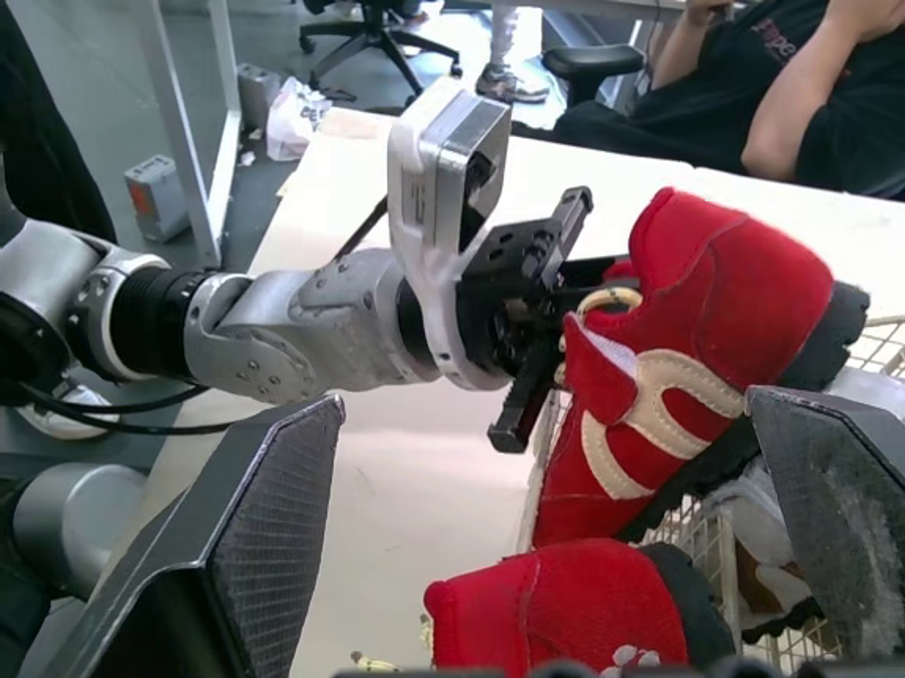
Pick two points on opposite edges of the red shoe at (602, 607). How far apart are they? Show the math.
True size ~ 6.9 cm
Endpoints: (433, 625), (710, 596)
Size in the image = sqrt((710 - 433)**2 + (625 - 596)**2) = 279 px
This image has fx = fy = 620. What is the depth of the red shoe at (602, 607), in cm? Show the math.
Depth = focal length * true size / size in the image = 620 * 6.9 / 279 = 15.3 cm
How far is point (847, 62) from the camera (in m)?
0.850
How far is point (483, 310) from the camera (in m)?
0.226
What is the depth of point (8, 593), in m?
0.362
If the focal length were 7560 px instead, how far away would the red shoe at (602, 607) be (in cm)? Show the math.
Depth = focal length * true size / size in the image = 7560 * 6.9 / 279 = 187.0 cm
